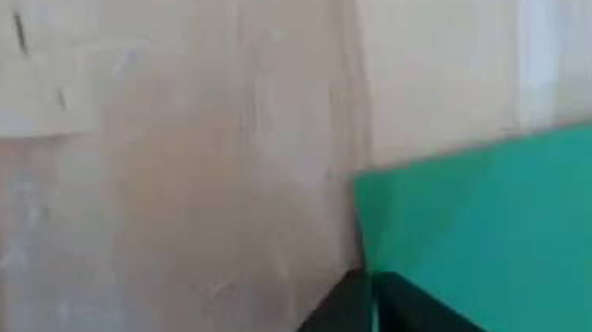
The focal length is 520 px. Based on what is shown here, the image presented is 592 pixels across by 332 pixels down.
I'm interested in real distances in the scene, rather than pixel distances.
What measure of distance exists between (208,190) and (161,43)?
0.090 ft

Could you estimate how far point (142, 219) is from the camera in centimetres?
9.6

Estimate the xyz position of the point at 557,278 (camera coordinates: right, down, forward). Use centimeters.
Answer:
(6.4, 2.7, 12.1)

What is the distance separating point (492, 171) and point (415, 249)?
0.025 meters

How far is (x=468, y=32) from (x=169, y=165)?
68mm

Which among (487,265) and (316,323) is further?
(487,265)

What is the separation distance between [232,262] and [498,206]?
62 millimetres

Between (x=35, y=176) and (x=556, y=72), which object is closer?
(x=35, y=176)

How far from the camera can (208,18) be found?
98 millimetres

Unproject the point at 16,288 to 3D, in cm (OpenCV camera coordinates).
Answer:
(-4.8, 2.1, 9.1)

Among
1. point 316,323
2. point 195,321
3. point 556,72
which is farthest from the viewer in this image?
point 556,72

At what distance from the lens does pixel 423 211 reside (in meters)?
0.112

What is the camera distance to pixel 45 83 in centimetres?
9.1

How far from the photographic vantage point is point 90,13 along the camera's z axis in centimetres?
9.3

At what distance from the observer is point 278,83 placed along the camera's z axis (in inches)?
4.01

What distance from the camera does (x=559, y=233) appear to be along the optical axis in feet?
0.397

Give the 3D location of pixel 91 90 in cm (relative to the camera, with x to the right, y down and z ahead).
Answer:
(-3.5, -1.3, 9.3)

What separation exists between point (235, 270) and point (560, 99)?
0.277ft

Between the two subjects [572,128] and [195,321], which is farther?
[572,128]

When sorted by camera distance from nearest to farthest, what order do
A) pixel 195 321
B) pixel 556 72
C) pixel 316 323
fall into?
pixel 316 323 → pixel 195 321 → pixel 556 72

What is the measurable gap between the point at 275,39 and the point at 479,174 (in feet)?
0.176

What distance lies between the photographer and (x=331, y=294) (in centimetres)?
9.2

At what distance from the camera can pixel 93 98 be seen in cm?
9.3
